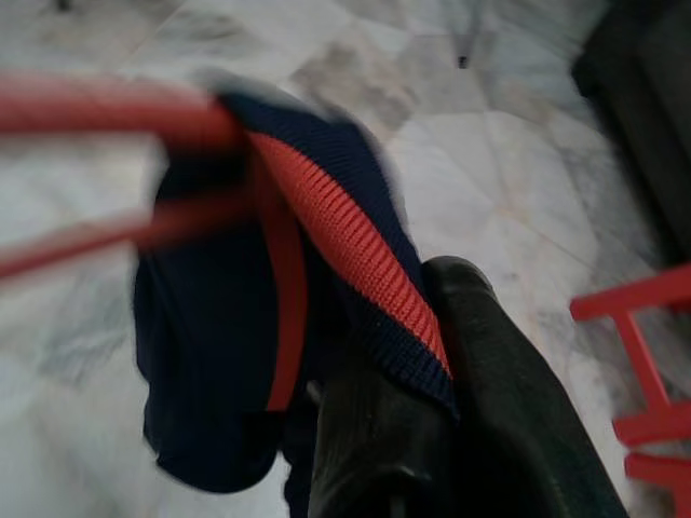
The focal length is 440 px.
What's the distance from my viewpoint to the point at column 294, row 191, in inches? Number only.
2.4
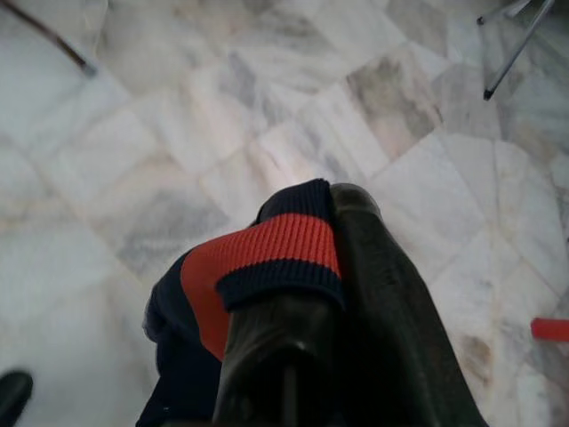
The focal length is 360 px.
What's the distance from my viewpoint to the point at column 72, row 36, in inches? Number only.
36.9
